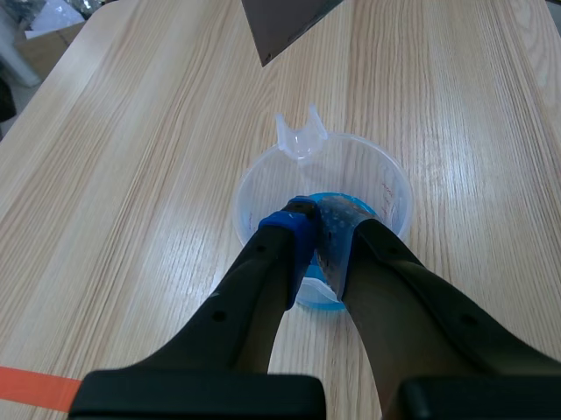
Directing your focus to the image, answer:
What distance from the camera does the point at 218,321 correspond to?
6.8 centimetres

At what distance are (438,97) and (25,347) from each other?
15.79 inches

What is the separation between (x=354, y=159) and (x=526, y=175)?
15.6 centimetres

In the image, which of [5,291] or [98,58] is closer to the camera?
[5,291]

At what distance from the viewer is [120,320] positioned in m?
0.254

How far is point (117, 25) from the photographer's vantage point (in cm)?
49.8

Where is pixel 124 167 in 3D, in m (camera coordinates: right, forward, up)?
(-0.158, 0.339, 0.048)

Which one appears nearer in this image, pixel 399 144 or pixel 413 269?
pixel 413 269

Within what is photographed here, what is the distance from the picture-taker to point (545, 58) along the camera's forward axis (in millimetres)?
318

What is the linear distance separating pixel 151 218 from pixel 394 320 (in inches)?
10.21

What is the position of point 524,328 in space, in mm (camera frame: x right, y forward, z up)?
(145, 205, -68)

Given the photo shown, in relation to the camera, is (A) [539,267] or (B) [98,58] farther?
(B) [98,58]

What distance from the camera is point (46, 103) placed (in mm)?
425

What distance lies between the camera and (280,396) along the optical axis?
0.151 ft

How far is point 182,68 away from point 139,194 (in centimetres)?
18.4

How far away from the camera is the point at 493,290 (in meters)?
0.220

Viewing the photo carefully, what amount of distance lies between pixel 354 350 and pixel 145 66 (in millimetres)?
409

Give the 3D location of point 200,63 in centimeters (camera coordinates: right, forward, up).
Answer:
(-10.0, 41.1, 18.4)

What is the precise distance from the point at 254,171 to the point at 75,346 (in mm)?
191

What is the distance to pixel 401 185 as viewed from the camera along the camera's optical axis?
0.562 ft

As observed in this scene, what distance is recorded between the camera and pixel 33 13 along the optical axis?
5.600 ft

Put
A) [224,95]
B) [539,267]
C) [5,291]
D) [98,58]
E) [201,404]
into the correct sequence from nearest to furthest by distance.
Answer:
[201,404], [539,267], [5,291], [224,95], [98,58]

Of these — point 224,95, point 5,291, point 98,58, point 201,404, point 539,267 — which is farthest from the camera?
point 98,58
